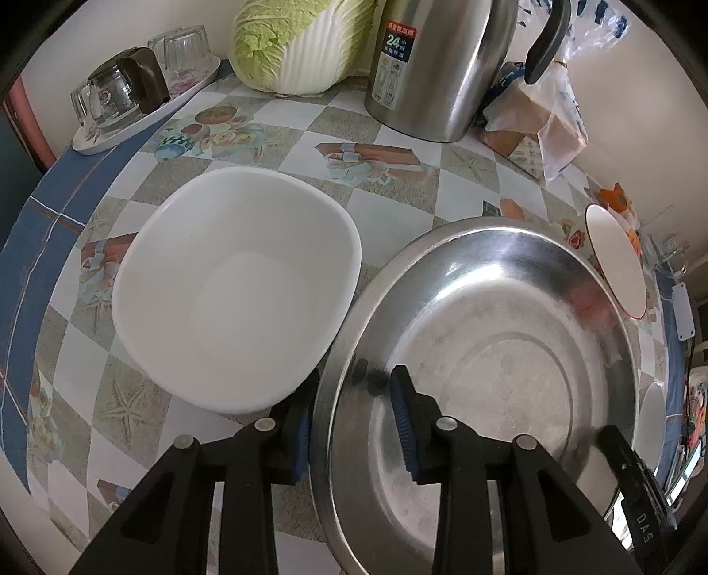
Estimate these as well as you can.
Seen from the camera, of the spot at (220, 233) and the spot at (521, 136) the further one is the spot at (521, 136).
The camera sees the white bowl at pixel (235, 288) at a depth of 16.2cm.
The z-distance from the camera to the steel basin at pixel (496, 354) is 14.5cm.
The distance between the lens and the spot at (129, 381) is 13.2cm.
